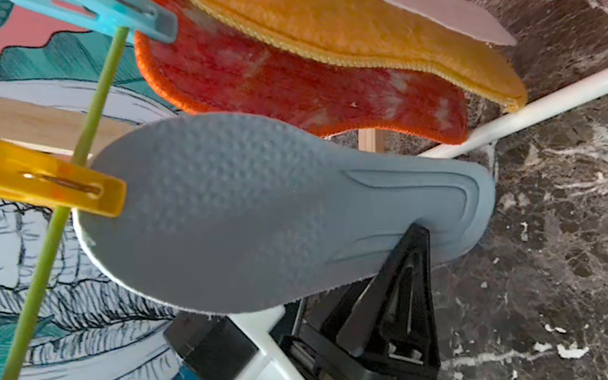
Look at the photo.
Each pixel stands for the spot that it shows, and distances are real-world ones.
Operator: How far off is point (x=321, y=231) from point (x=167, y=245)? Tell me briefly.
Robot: The straight-line distance between point (x=167, y=245) and point (x=321, y=231) is 7.7 cm.
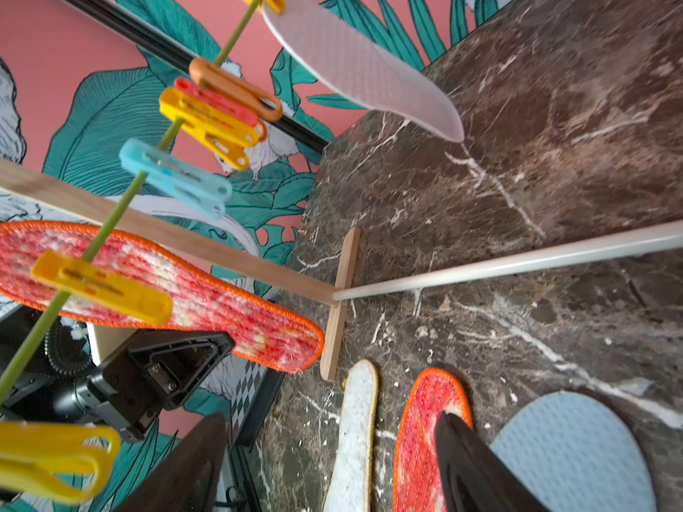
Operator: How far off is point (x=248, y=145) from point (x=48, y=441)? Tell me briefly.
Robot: The straight-line distance between point (x=48, y=441) and point (x=248, y=145) is 15.6 cm.
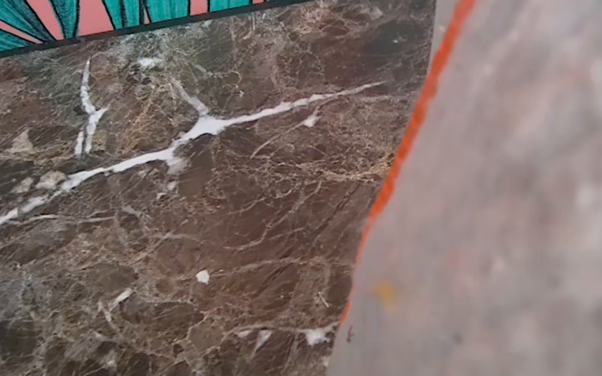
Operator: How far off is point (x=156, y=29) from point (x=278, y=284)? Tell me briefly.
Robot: The straight-line distance between point (x=278, y=284) and point (x=156, y=29) is 20.8 cm.
